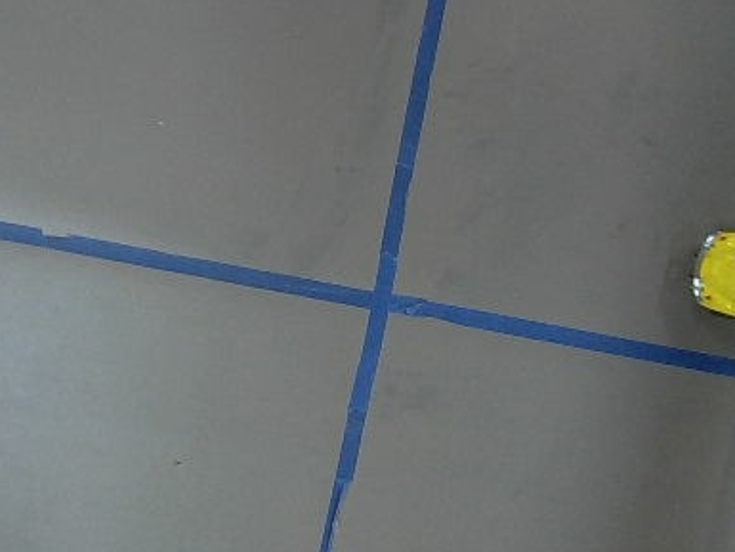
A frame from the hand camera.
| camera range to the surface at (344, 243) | 49.2 cm |
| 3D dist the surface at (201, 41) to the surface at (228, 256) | 11.9 cm |
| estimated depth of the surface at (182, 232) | 48.5 cm |
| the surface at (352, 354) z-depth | 49.5 cm |
